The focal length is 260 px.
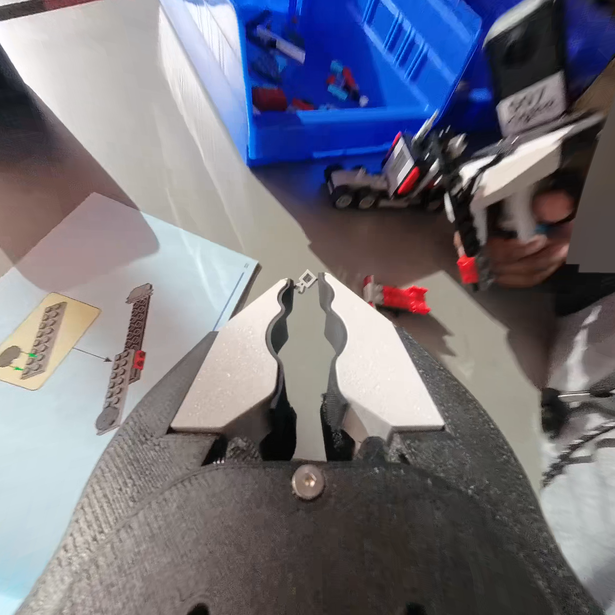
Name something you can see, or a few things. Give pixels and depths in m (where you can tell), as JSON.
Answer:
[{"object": "open instruction booklet", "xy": [100, 449]}, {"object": "grey desk", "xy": [332, 233], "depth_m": 0.233}, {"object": "small red lego assembly", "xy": [399, 297], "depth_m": 0.211}, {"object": "blue bin", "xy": [332, 133], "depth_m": 0.221}]

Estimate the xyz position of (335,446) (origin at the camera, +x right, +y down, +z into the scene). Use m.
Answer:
(0.018, 0.088, 0.165)

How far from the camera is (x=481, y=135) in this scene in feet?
1.246

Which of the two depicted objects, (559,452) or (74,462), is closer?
(74,462)

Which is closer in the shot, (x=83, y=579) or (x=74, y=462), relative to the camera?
(x=83, y=579)

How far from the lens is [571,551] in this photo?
0.585 ft

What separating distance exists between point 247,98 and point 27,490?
242mm

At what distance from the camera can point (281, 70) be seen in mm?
297

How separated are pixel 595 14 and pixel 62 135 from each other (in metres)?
0.776

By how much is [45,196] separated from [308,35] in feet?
1.253

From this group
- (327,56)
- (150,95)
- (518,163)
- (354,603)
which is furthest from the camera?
(327,56)

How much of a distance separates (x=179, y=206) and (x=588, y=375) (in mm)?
349

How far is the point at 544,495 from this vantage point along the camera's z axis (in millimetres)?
192

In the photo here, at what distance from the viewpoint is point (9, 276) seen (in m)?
0.151

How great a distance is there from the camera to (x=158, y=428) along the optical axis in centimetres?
6.4

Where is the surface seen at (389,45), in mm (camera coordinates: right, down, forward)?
(88, -281, 277)

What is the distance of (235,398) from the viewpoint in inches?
2.79

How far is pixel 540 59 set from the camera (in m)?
0.191
